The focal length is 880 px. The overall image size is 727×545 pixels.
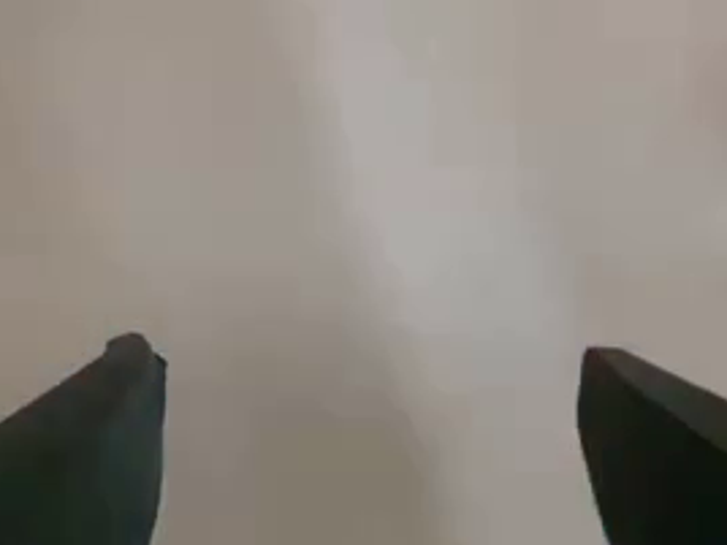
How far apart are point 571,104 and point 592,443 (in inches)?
6.40

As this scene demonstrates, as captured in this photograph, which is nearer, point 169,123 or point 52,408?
point 52,408

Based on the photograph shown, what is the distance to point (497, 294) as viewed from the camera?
0.804ft

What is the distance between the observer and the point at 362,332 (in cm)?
23.9

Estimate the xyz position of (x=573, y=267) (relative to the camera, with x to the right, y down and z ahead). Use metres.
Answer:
(0.058, -0.002, 0.248)

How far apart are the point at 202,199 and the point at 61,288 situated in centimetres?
4.5

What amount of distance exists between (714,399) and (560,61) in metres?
0.175

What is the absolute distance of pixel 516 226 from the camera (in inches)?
9.73

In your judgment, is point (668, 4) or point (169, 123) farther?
point (668, 4)

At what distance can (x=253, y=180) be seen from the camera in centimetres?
23.9

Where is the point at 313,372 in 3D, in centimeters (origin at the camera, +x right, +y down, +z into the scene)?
(-1.4, 2.7, 23.7)

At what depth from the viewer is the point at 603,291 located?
24.9 centimetres

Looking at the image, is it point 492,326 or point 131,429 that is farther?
point 492,326

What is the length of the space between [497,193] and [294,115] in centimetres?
6.1

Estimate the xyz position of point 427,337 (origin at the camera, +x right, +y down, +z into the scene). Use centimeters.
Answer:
(1.7, 1.7, 24.2)

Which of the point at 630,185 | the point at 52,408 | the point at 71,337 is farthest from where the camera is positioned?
the point at 630,185

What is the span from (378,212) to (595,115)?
6.8 centimetres

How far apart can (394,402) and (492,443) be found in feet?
0.094

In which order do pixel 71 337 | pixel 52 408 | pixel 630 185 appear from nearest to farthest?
pixel 52 408 < pixel 71 337 < pixel 630 185

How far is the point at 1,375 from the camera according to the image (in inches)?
8.92

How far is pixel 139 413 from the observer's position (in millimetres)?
88

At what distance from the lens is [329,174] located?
0.793 feet

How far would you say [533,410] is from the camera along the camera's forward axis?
0.244 m
